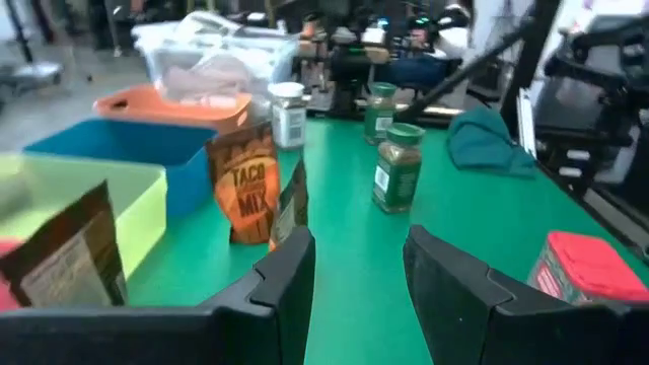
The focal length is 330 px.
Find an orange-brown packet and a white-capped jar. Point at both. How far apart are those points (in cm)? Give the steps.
Orange-brown packet: pixel (241, 153), depth ≈ 30.6 cm
White-capped jar: pixel (287, 91), depth ≈ 52.7 cm
Difference across the image ≈ 12.2 cm
Depth difference = 52.7 - 30.6 = 22.1 cm
Total distance = √(difference across the image² + depth difference²) = √(12.2² + 22.1²) = 25.2 cm
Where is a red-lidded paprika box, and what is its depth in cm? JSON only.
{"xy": [582, 274], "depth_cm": 23.2}
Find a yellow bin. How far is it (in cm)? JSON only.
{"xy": [48, 180], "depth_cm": 35.7}
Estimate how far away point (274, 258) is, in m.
0.079
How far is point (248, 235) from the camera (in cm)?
34.3
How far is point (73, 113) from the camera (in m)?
2.512
